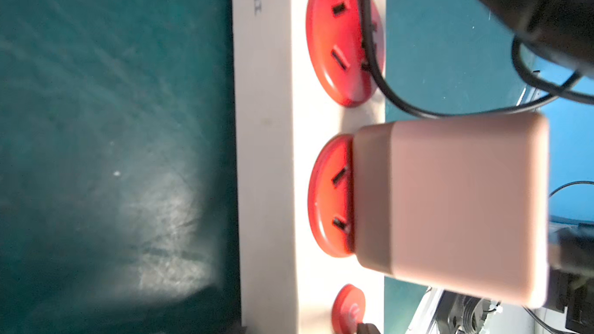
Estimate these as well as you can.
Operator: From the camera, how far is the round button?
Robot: Roughly 3.6 inches.
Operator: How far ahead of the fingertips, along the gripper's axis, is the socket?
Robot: Roughly 0.3 inches.
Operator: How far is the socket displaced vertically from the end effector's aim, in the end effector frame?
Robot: 1.6 inches up.
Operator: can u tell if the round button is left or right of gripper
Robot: Right.
